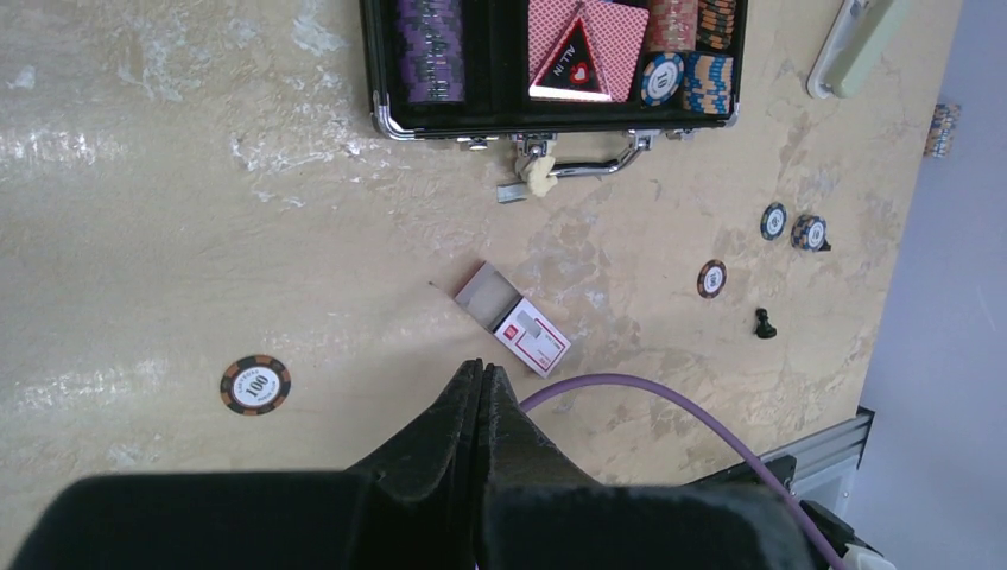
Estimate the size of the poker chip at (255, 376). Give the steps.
Actual size ≈ 3.9 cm
Edge pixels: (255, 355), (255, 415)
Apparent size = 415 - 355 = 60 px
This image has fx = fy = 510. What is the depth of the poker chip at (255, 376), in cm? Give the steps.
Distance = focal length × actual size / apparent size = 510 × 3.9 / 60 = 33.1 cm
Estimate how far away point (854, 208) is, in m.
0.614
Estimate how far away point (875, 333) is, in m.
0.728
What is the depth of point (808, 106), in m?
0.520
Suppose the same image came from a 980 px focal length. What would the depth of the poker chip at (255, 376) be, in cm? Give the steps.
Distance = focal length × actual size / apparent size = 980 × 3.9 / 60 = 63.7 cm
